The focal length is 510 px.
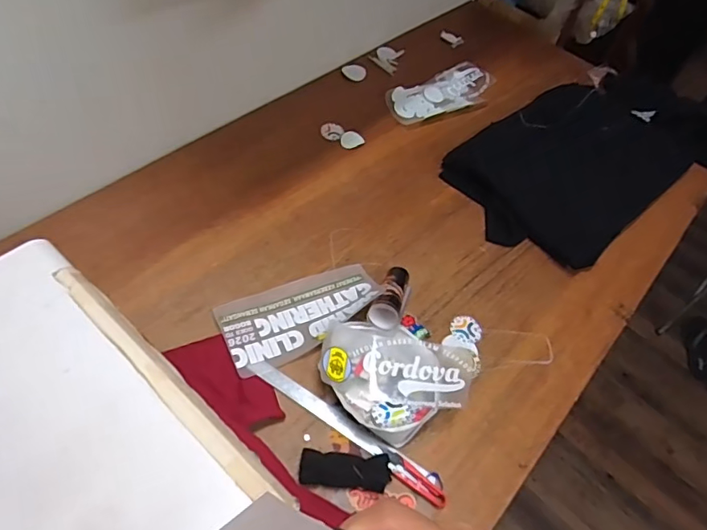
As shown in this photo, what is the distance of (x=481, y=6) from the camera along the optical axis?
1.584 metres

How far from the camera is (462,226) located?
3.477 feet

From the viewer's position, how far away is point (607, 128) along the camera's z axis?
1242 millimetres

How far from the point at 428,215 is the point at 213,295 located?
0.465m

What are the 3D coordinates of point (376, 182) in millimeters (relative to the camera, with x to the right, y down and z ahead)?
(49, -176, 1078)

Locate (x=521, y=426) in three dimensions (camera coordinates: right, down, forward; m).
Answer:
(0.272, 0.263, 0.821)

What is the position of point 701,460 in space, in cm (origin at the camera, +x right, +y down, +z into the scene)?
(113.4, 63.7, 164.5)

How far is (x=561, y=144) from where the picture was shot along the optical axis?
1191mm

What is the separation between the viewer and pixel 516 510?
1494 mm

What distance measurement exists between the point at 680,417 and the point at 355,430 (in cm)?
148.5

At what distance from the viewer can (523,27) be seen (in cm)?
154.0

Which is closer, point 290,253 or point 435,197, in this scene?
point 290,253

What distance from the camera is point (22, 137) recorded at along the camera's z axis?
90.1 cm

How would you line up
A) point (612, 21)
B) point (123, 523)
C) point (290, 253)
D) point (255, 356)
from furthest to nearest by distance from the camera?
point (612, 21)
point (290, 253)
point (255, 356)
point (123, 523)

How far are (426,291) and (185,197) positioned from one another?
1.668ft

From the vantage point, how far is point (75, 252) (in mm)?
907

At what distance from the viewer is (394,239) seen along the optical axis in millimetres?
990

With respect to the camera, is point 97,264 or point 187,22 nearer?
point 97,264

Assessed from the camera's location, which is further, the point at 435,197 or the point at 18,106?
the point at 435,197

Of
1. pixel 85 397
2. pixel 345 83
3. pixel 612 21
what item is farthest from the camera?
pixel 612 21

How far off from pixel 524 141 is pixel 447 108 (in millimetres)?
212

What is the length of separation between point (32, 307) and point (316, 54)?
0.901 metres

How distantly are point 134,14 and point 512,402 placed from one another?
0.968 meters
